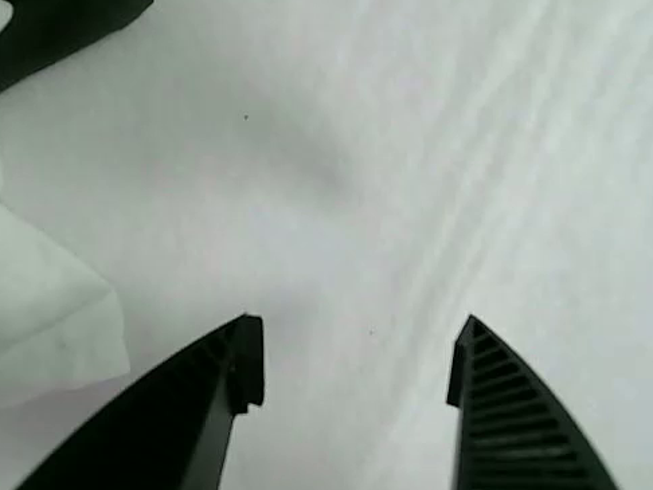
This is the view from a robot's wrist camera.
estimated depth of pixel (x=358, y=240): 6.4 inches.
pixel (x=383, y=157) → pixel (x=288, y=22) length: 1.6 inches.
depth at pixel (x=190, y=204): 6.3 inches.
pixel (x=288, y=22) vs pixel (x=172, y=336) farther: Pixel (x=172, y=336).
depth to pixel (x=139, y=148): 6.1 inches.
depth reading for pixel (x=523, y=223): 6.3 inches.
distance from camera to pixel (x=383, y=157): 6.2 inches.
